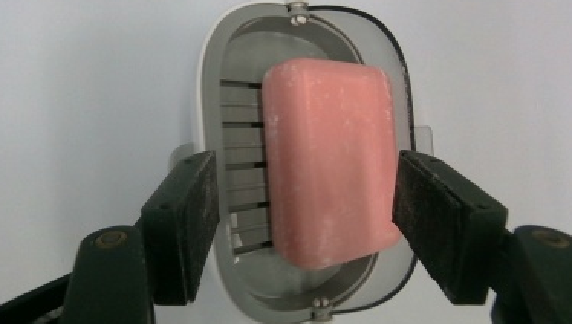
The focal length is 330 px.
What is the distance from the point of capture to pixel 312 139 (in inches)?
4.38

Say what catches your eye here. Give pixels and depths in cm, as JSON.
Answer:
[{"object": "white oval soap box", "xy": [213, 92], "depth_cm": 11.0}]

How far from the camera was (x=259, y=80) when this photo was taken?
0.131 metres

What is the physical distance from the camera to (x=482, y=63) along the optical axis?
0.197m

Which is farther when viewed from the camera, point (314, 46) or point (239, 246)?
point (314, 46)

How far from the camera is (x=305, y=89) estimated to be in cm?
11.1

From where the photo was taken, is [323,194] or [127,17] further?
[127,17]

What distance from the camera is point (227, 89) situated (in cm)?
12.2

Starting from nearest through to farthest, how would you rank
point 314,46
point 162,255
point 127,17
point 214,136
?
point 162,255 → point 214,136 → point 314,46 → point 127,17

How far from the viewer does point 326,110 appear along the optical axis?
0.116 metres

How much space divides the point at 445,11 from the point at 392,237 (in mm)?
148

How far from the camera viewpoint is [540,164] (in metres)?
0.198

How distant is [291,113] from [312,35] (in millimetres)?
53

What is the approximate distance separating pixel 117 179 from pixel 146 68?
0.061 m

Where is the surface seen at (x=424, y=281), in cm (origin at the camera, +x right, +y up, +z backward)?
(7.7, -6.7, -18.6)

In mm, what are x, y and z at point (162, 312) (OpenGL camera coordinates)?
(-63, -77, -169)

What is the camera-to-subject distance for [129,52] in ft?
0.571

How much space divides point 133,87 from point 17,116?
0.059 metres
